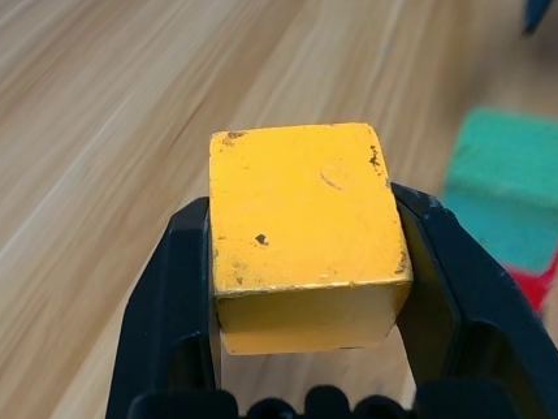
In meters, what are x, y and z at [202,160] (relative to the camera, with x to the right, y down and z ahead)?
(-0.045, -0.030, 0.304)

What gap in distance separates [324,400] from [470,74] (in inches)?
12.10

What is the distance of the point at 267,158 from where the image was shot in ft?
0.395

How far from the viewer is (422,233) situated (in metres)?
0.103

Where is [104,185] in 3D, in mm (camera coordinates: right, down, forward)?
(-103, -14, 297)

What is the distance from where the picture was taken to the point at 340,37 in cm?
37.1

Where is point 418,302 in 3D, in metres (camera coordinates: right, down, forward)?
(0.027, 0.018, 0.104)

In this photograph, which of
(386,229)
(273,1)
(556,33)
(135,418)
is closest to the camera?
(135,418)

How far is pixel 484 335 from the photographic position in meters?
0.085

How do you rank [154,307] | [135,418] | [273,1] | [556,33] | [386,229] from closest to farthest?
1. [135,418]
2. [154,307]
3. [386,229]
4. [556,33]
5. [273,1]

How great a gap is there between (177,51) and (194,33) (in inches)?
1.02

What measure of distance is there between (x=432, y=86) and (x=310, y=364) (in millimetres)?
196

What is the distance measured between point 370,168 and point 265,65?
0.848ft

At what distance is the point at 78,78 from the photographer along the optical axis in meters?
0.374

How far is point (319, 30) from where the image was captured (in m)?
0.380

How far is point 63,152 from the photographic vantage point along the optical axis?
320 millimetres

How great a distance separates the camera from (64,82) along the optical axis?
37.2cm

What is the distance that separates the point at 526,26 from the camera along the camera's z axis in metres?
0.233

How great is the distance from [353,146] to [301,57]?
0.835 ft

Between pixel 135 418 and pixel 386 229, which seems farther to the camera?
pixel 386 229

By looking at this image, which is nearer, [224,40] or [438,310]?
[438,310]

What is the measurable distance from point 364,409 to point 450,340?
0.030 metres

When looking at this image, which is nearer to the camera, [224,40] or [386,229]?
[386,229]
